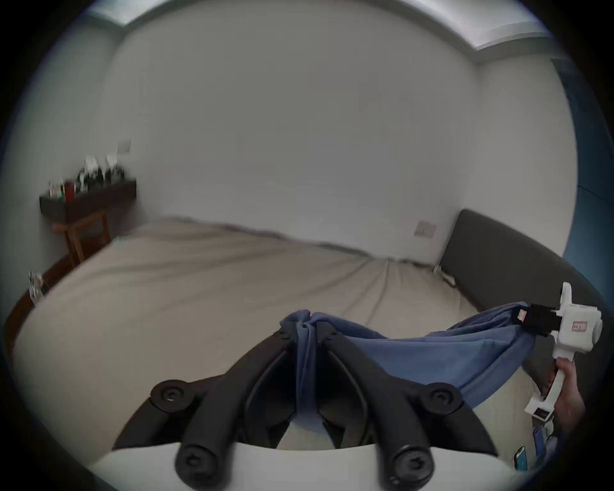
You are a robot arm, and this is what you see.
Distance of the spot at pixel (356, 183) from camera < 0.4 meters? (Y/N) N
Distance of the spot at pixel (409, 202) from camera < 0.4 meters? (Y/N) N
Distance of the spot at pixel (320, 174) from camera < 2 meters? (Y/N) Y
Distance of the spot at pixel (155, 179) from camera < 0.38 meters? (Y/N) N
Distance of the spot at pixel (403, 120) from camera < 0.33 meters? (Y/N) N
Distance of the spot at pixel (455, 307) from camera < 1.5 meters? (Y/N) Y
